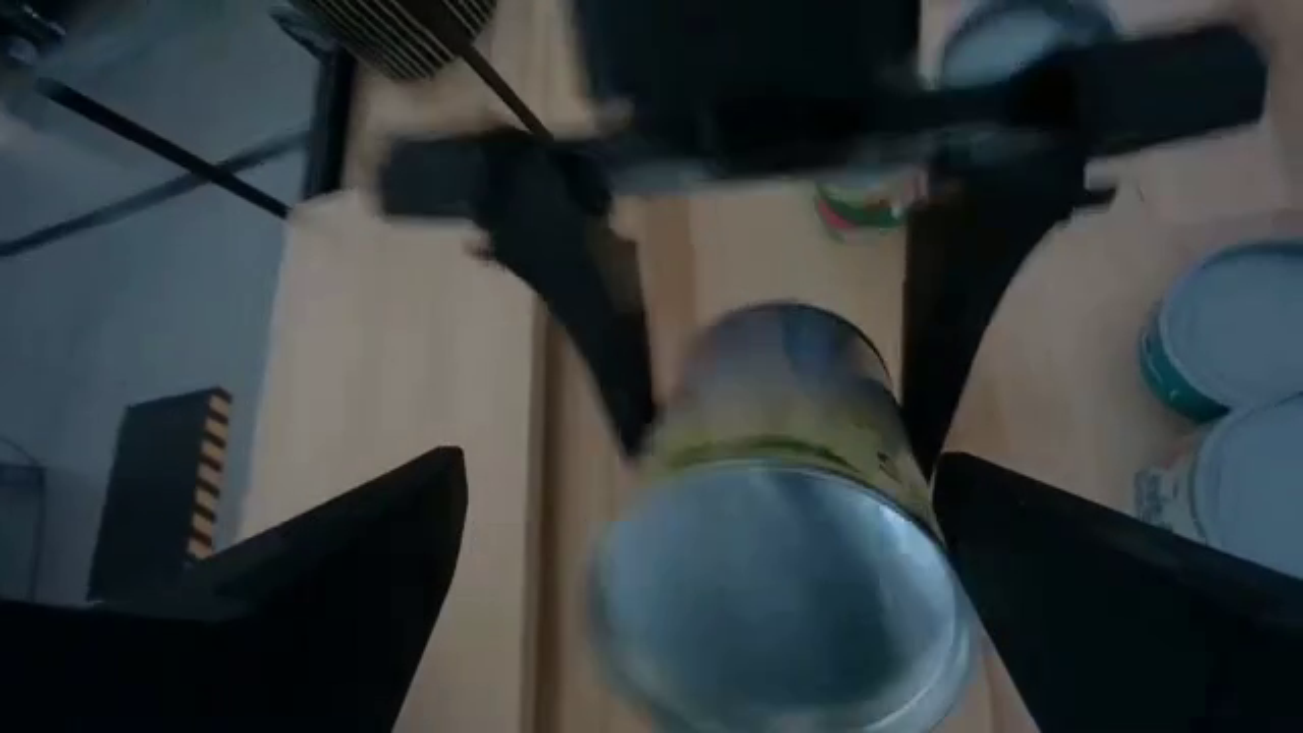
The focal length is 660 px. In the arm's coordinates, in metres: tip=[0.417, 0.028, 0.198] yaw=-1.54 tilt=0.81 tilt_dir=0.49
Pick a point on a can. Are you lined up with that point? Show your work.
Can: pixel (780, 609)
Spot straight below the gripper: (716, 487)
Gap right in the image ~ 0.010 m
Gap up in the image ~ -0.019 m
Image right, in the arm's axes = (cos(yaw), sin(yaw)) = (cos(-1.54), sin(-1.54)) = (0.031, -1.000)
Image up, in the arm's axes = (-sin(yaw), cos(yaw)) = (1.000, 0.031)
Move = gap right * image right + gap up * image up = 0.010 * (0.031, -1.000) + (-0.019) * (1.000, 0.031) = (-0.019, -0.011) m
Target = tip + move = (0.417, 0.028) + (-0.019, -0.011) = (0.398, 0.017) m
Distance to move = sqrt((-0.019)**2 + (-0.011)**2) = 0.022 m
Lined up (within 0.02 m)? 0.022 >= 0.02, so no
